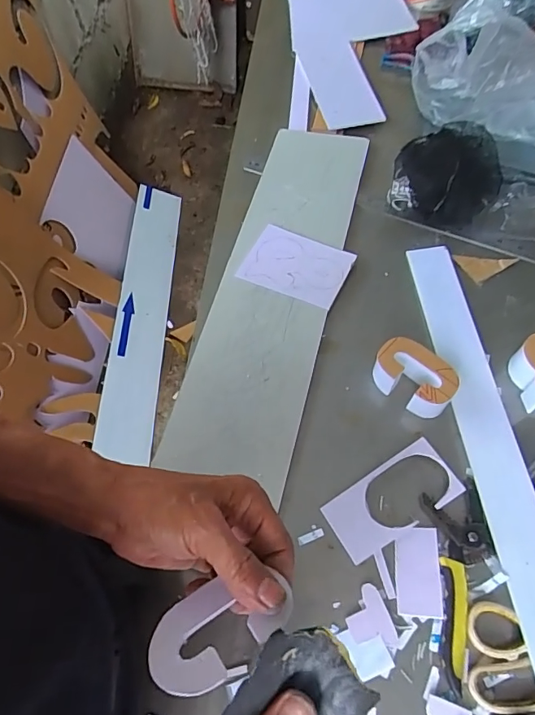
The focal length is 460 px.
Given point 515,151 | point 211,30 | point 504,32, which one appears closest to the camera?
point 504,32

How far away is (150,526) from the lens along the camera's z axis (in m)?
0.271

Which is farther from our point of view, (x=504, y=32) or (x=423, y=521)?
(x=504, y=32)

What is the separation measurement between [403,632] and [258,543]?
20.0 cm

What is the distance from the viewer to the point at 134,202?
5.268 feet

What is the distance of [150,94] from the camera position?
1.989 m

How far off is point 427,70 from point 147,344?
1033 millimetres

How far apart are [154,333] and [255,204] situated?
87.4cm

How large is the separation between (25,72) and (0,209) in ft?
1.344

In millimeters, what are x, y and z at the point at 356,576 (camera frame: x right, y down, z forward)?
(81, 198, 419)

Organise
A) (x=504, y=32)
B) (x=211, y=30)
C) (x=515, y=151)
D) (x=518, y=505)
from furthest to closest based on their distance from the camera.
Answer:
(x=211, y=30) → (x=515, y=151) → (x=504, y=32) → (x=518, y=505)

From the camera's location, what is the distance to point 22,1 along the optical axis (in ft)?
3.887

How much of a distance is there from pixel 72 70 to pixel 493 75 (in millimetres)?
1369

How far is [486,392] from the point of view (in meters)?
0.514

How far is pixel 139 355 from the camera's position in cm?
138.7

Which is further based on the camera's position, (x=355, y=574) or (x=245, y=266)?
(x=245, y=266)

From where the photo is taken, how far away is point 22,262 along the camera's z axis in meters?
1.158

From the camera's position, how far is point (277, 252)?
59.3 centimetres

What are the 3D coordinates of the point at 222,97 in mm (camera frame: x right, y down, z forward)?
(-196, -1128, 2008)

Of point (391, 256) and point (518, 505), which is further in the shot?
point (391, 256)

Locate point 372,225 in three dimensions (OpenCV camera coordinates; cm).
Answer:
(14.1, -17.6, 62.0)

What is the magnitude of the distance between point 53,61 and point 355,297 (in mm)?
1351

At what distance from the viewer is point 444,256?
573 millimetres
